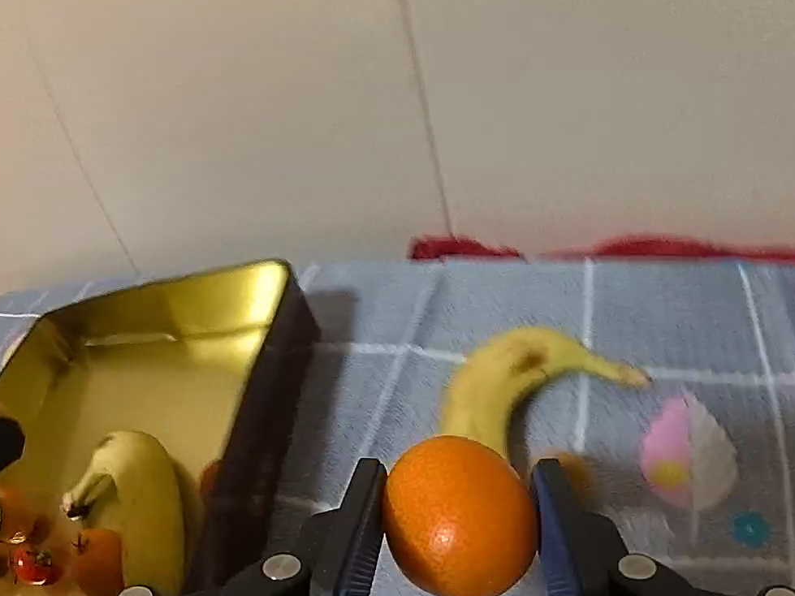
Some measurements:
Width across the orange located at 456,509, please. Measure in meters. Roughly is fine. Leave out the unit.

0.03

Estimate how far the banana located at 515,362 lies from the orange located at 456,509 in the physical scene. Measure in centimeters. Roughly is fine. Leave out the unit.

15

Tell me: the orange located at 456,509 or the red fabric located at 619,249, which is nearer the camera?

orange

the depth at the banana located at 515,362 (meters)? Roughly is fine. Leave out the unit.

0.24

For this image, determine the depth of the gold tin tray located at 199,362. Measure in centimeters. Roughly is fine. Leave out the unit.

31

